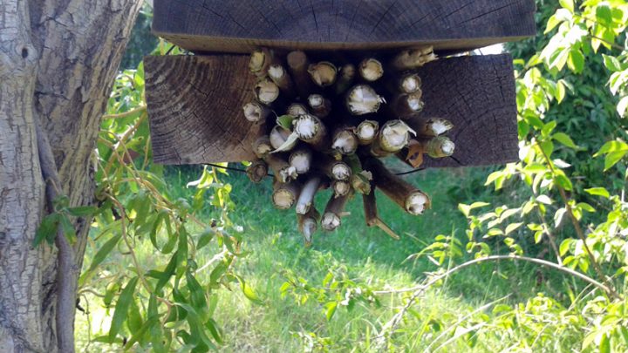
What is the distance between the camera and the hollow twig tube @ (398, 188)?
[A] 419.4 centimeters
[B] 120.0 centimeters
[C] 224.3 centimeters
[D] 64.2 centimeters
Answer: [D]
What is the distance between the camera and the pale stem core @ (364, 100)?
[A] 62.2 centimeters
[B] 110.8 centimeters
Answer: [A]
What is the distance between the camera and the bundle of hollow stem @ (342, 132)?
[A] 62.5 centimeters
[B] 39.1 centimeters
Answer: [A]
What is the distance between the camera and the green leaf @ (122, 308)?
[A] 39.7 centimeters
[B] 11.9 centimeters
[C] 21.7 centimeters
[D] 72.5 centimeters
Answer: [D]
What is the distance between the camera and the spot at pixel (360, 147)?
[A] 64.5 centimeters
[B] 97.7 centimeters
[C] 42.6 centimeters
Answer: [A]
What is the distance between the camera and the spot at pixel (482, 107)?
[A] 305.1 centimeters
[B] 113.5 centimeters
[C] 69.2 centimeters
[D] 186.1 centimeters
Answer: [C]
